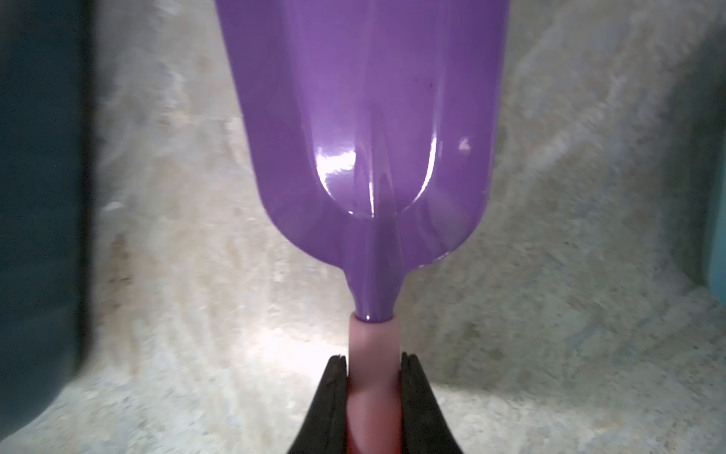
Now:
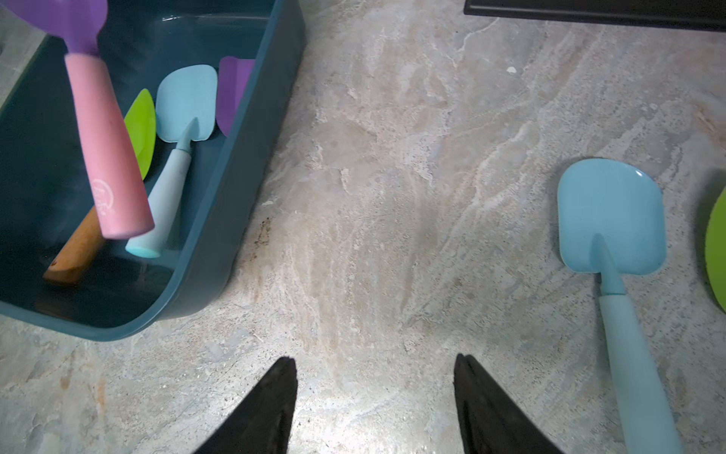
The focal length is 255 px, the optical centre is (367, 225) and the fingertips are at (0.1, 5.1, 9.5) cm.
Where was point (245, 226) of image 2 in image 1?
[81, 256]
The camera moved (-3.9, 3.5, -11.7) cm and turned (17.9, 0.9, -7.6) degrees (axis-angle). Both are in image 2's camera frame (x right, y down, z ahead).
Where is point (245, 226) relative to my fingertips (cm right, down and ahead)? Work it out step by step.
Same point in image 1: (81, 256)
Lens distortion: small
With the camera's turn undone = (81, 256) rotated by (-17.9, -0.9, 7.6) degrees = (45, 300)
Disparity in x = 45 − 245 = -200 px
Pixels from centre = 45 − 367 = -322 px
Depth = (focal length × move right − pixels from centre × move ahead) ÷ disparity = (255 × (-3.9) − (-322) × (-11.7)) ÷ (-200) = (-994.5 − 3767.4) ÷ (-200) = -4761.9 ÷ (-200) = 23.8 cm
Right of the camera = (x − centre x) × depth ÷ focal length = (245 − 367) × 23.8 ÷ 255 = -11.4 cm
Down from the camera = (y − centre y) × depth ÷ focal length = (226 − 225) × 23.8 ÷ 255 = 0.1 cm
From the fingertips = (right, down, depth) − fingertips = (-11.4, 0.1, 23.8) − (0.1, 5.1, 9.5) = (-11.5, -5.0, 14.3) cm
Would closing now pinch that exact spot? no
